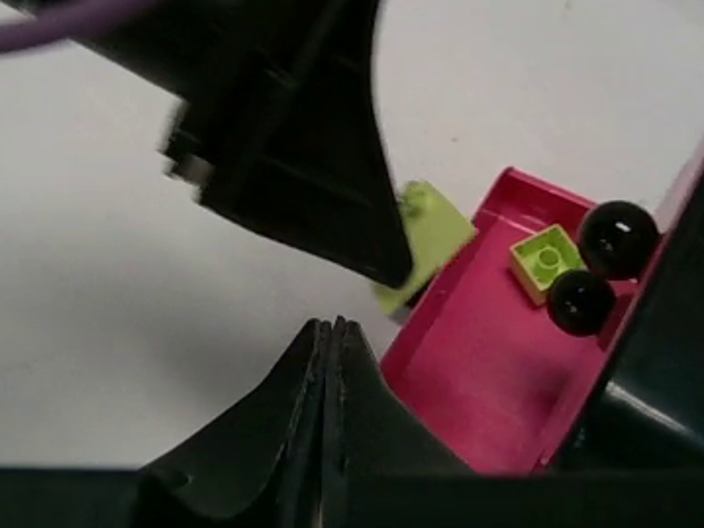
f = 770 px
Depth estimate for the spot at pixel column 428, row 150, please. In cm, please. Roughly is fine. Approximately 49 cm.
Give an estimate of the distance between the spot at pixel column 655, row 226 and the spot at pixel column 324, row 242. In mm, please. Approximately 123 mm.
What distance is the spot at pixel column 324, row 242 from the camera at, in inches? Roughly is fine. Approximately 11 in.
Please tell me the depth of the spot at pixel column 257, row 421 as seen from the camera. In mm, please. Approximately 95 mm.
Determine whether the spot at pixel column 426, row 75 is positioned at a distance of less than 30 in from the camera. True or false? True.
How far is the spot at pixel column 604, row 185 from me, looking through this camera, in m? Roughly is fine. Approximately 0.48 m.
